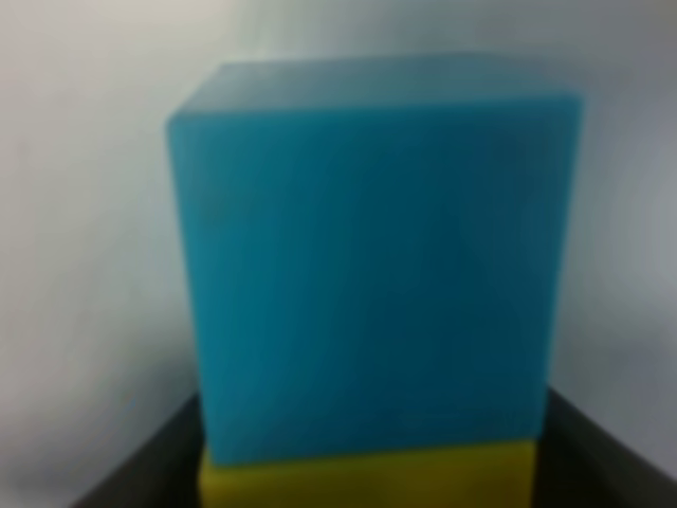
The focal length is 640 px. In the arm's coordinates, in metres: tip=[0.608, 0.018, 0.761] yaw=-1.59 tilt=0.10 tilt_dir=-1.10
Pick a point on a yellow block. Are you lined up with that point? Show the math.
Yellow block: pixel (366, 477)
Going straight down, the gripper lands at: (354, 415)
Gap right in the image ~ -0.001 m
Gap up in the image ~ 0.006 m (measured in the arm's xy plane; from this camera angle, the point appears below the landing spot)
Image right, in the arm's axes = (cos(yaw), sin(yaw)) = (cos(-1.59), sin(-1.59)) = (-0.019, -1.000)
Image up, in the arm's axes = (-sin(yaw), cos(yaw)) = (1.000, -0.019)
Move = gap right * image right + gap up * image up = -0.001 * (-0.019, -1.000) + 0.006 * (1.000, -0.019) = (0.006, 0.001) m
Goal = tip + move = (0.608, 0.018) + (0.006, 0.001) = (0.614, 0.019) m
Distance to move = sqrt(0.006**2 + 0.001**2) = 0.006 m
Lined up (within 0.02 m)? 0.006 < 0.02, so yes
